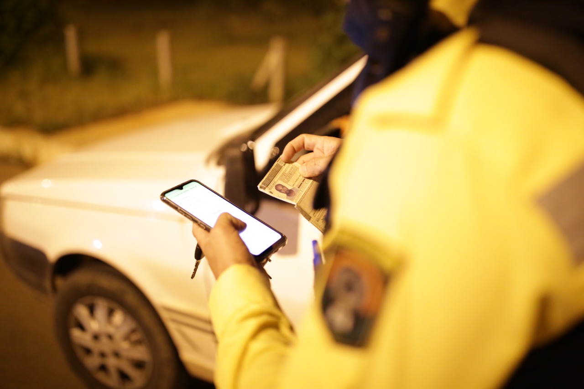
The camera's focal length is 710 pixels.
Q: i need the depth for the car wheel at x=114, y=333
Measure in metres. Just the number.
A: 2.54
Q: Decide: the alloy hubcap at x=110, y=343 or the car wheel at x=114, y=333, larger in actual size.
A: car wheel
